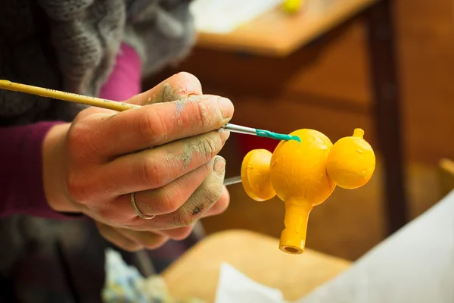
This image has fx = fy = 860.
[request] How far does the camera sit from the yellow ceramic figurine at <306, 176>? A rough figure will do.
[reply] 56 cm
